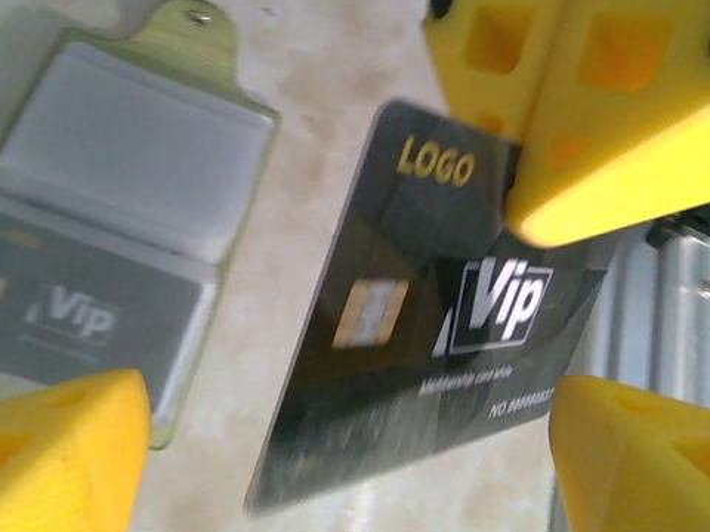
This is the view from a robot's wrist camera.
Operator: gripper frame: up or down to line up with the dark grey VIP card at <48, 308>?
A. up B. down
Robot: B. down
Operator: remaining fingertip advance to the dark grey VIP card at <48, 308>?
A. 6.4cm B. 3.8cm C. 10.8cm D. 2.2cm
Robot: C. 10.8cm
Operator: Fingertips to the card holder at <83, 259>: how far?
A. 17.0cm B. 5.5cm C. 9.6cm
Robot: A. 17.0cm
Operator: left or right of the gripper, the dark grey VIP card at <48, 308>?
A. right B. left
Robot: B. left
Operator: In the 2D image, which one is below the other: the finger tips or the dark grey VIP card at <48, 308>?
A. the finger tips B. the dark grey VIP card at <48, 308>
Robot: A. the finger tips
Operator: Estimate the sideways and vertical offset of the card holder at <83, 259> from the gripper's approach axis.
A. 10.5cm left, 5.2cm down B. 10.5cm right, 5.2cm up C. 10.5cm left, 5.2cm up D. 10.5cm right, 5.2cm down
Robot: A. 10.5cm left, 5.2cm down
